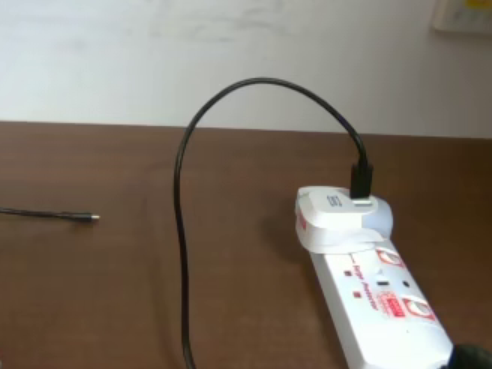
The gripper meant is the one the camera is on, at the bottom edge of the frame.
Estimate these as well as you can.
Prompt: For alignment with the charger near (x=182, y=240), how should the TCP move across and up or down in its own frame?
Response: 2.8 cm left, 13.4 cm down

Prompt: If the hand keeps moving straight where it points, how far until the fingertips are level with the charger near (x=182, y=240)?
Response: 26.8 cm

